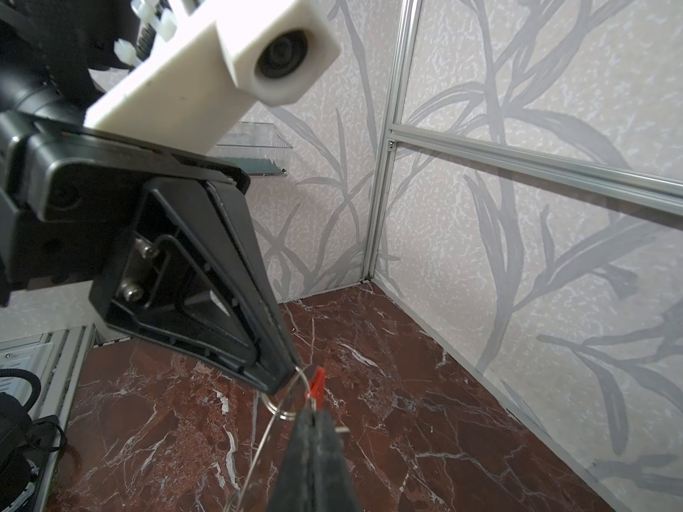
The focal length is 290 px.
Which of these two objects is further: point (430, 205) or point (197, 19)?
point (430, 205)

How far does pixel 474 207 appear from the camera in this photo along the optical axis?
0.61 metres

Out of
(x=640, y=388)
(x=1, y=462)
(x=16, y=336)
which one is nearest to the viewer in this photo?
(x=1, y=462)

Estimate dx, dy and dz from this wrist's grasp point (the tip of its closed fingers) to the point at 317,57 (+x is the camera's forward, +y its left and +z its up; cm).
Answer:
(0.5, -0.3, 11.4)

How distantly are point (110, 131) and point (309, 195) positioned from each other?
2.104 ft

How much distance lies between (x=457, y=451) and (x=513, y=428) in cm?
12.1

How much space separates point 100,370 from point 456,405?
0.66m

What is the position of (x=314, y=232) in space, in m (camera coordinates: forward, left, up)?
(0.785, 0.078, 0.058)

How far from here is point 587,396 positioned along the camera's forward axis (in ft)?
1.62

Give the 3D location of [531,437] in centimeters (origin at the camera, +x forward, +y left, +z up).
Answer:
(51.6, -31.1, -28.3)

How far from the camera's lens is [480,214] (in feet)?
1.97

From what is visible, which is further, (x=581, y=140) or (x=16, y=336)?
(x=16, y=336)

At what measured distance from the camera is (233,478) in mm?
390

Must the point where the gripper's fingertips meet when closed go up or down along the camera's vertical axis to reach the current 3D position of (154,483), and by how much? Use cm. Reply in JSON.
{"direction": "down", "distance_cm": 24.4}

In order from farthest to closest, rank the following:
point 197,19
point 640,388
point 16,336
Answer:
1. point 16,336
2. point 640,388
3. point 197,19

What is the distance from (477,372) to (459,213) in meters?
0.31

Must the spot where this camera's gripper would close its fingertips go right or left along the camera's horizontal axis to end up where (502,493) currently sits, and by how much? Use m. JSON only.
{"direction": "right", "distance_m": 0.238}

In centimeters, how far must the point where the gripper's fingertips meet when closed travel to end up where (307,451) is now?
2.2

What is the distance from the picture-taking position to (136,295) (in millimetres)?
106

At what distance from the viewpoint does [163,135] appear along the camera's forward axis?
0.11 metres

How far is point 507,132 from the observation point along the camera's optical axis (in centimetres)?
53.6

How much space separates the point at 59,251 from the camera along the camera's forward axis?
8.8cm

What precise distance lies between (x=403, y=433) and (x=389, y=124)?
62.9 centimetres

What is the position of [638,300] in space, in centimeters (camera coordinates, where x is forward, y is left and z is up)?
(43.2, -39.1, -5.6)

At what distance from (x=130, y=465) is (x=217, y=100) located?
1.655 feet

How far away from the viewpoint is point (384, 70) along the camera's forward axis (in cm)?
68.7
